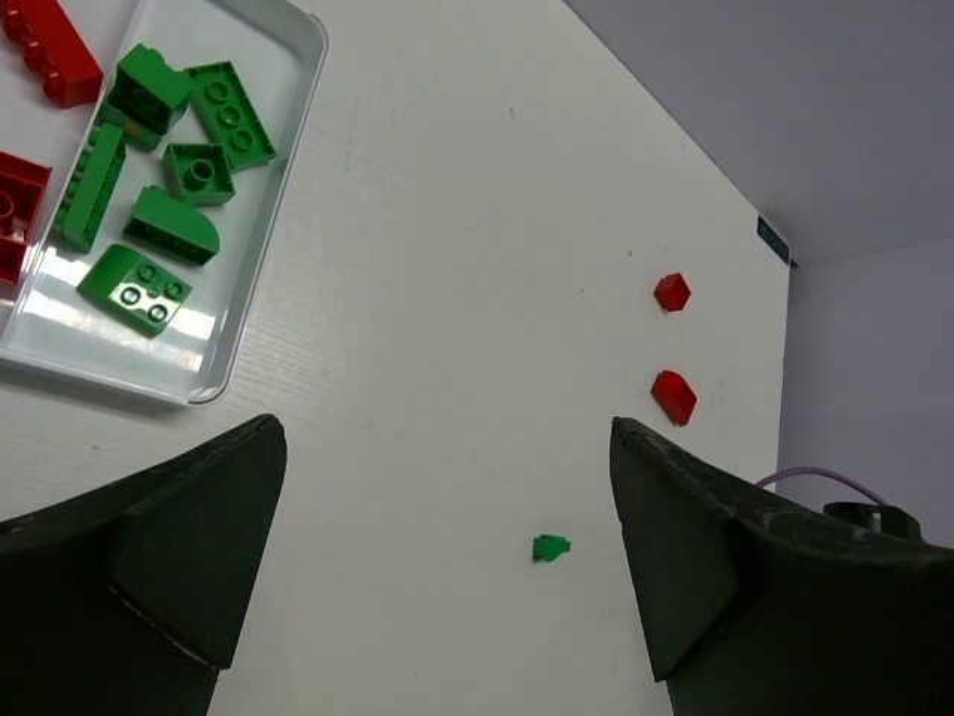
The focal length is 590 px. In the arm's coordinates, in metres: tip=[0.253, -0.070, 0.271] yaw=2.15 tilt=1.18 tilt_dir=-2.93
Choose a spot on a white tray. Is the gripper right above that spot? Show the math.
White tray: at (57, 334)
Where the gripper would land: (172, 445)
Error right in the picture ≈ -0.063 m
Error up in the picture ≈ 0.059 m
Picture right, in the arm's axes = (cos(yaw), sin(yaw)) = (cos(2.15), sin(2.15)) = (-0.547, 0.837)
Picture up, in the arm's axes = (-sin(yaw), cos(yaw)) = (-0.837, -0.547)
Move = error right × picture right + error up × picture up = -0.063 × (-0.547, 0.837) + 0.059 × (-0.837, -0.547) = (-0.015, -0.085) m
Goal = tip + move = (0.253, -0.070) + (-0.015, -0.085) = (0.238, -0.155) m
Length of the move = √((-0.015)² + (-0.085)²) = 0.086 m
Lined up (within 0.02 m)? 0.086 ≥ 0.02, so no
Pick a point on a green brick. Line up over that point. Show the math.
Green brick: at (127, 284)
Where the gripper would land: (172, 445)
Error right in the picture ≈ -0.036 m
Error up in the picture ≈ 0.088 m
Picture right, in the arm's axes = (cos(yaw), sin(yaw)) = (cos(2.15), sin(2.15)) = (-0.547, 0.837)
Picture up, in the arm's axes = (-sin(yaw), cos(yaw)) = (-0.837, -0.547)
Move = error right × picture right + error up × picture up = -0.036 × (-0.547, 0.837) + 0.088 × (-0.837, -0.547) = (-0.054, -0.078) m
Goal = tip + move = (0.253, -0.070) + (-0.054, -0.078) = (0.199, -0.148) m
Length of the move = √((-0.054)² + (-0.078)²) = 0.095 m
Lined up before moving (within 0.02 m)? 0.095 ≥ 0.02, so no
